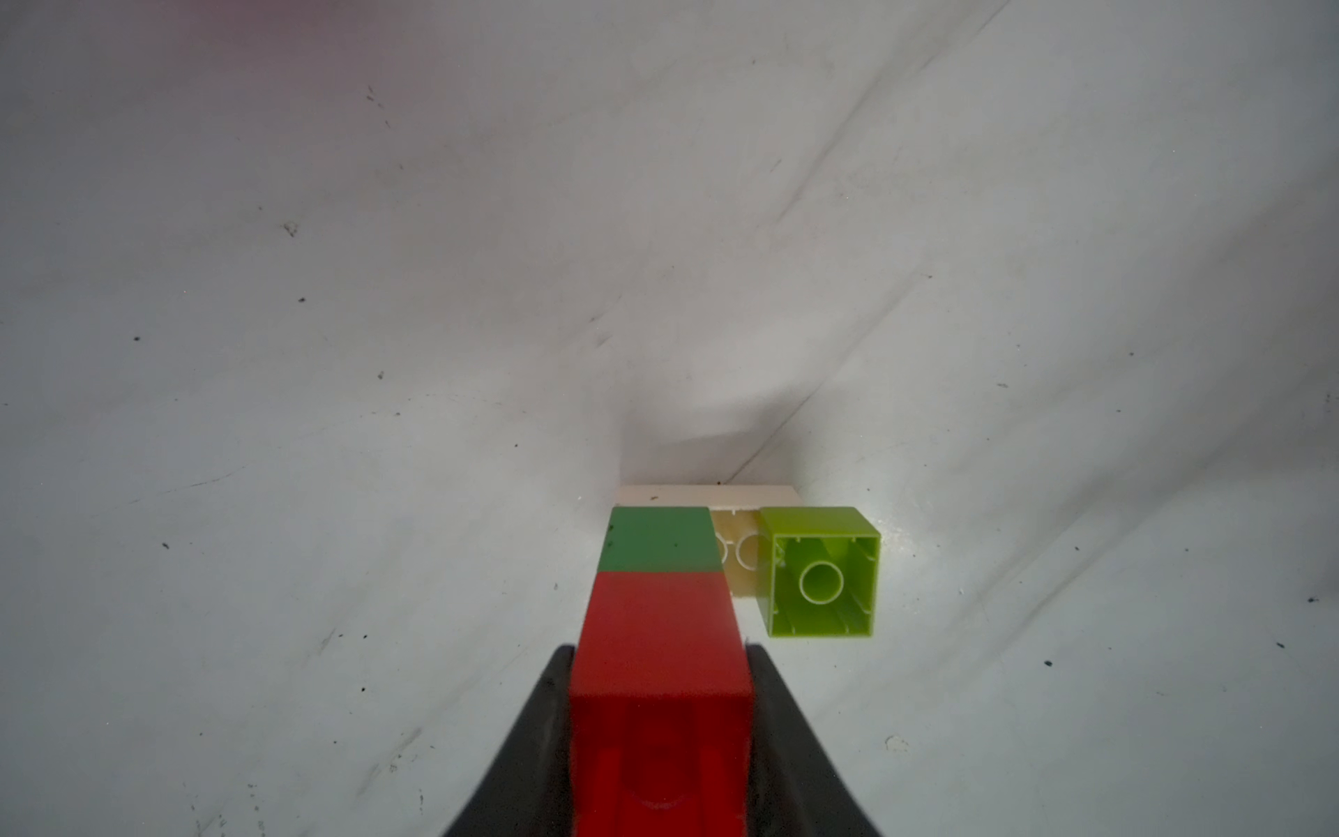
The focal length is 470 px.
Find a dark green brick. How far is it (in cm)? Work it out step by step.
Location: (653, 538)
Edge pixels: (605, 538), (716, 539)
Span in pixels = sqrt((716 - 605)^2 + (539 - 538)^2) = 111 px
Actual span ≈ 3.0 cm
Distance from the camera = focal length * actual span / span in pixels = 470 * 3.0 / 111 = 12.7 cm
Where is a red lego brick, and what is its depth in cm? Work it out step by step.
Location: (662, 684)
Edge pixels: (571, 704), (751, 704)
Span in pixels = 751 - 571 = 180 px
Actual span ≈ 3.0 cm
Distance from the camera = focal length * actual span / span in pixels = 470 * 3.0 / 180 = 7.8 cm
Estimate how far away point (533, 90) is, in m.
0.145
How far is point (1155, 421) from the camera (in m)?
0.165
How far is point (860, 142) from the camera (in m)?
0.147
